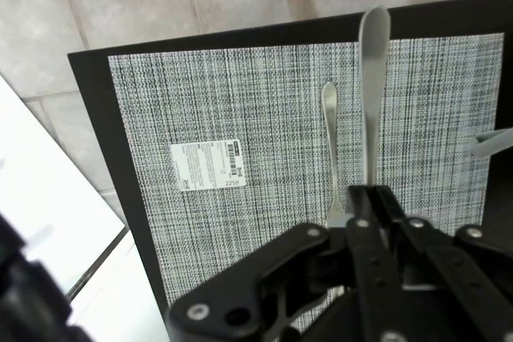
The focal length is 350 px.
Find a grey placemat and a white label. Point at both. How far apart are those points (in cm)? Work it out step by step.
Grey placemat: pixel (208, 95), depth ≈ 29.4 cm
White label: pixel (208, 162), depth ≈ 31.4 cm
Gap across the image ≈ 5.6 cm
Depth gap = 31.4 − 29.4 = 2.0 cm
Distance = √(gap across the image² + depth gap²) = √(5.6² + 2.0²) = 5.9 cm
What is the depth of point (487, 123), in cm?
31.9
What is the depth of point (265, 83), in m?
0.293
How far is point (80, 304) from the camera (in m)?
0.819
